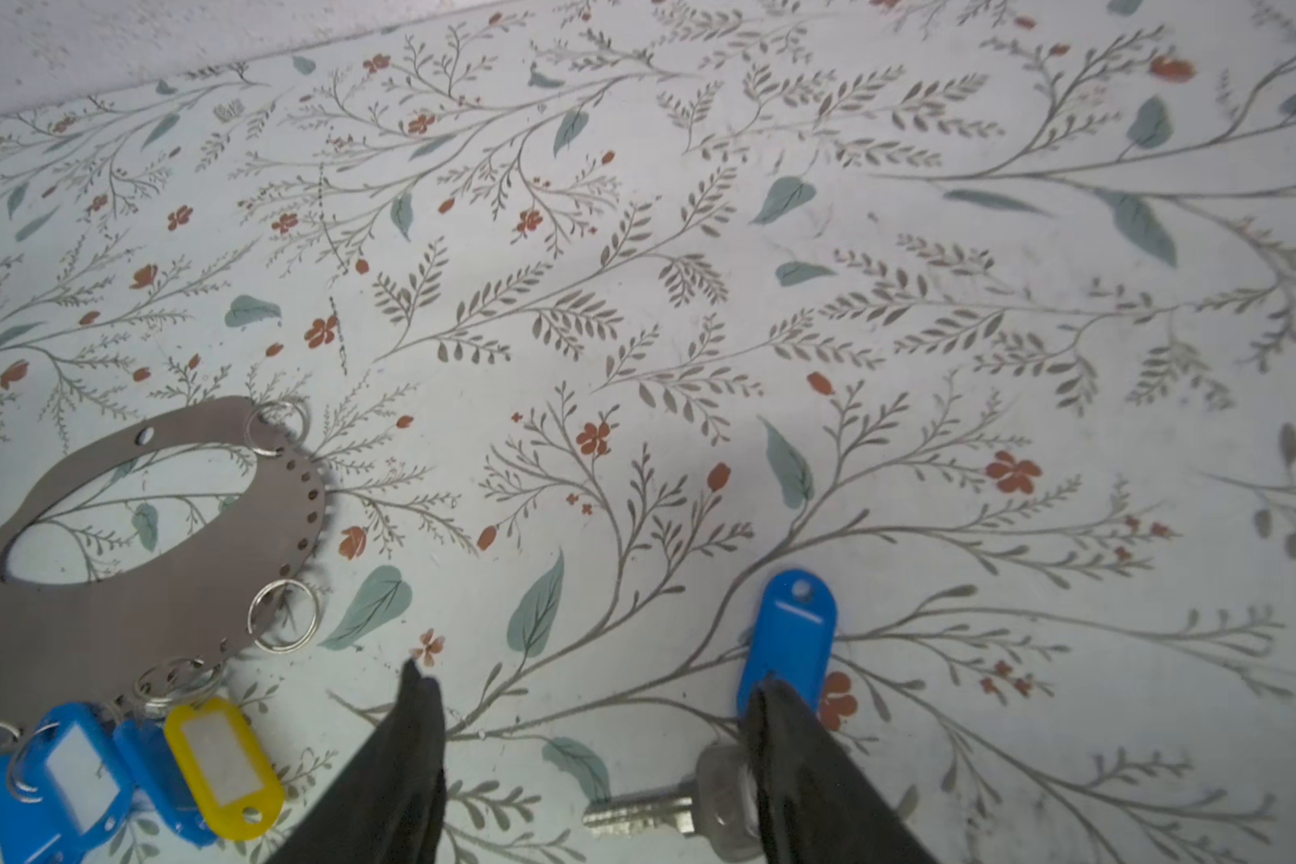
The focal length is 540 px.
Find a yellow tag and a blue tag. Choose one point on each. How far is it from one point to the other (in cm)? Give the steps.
Yellow tag: pixel (222, 764), depth ≈ 16.7 cm
Blue tag: pixel (788, 627), depth ≈ 16.2 cm
Gap across the image ≈ 17.8 cm
Depth gap = 16.7 − 16.2 = 0.5 cm
Total distance = √(gap across the image² + depth gap²) = √(17.8² + 0.5²) = 17.8 cm
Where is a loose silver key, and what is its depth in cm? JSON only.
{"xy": [642, 811], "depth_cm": 15.2}
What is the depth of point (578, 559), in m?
0.186
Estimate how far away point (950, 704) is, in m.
0.150
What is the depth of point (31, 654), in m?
0.205
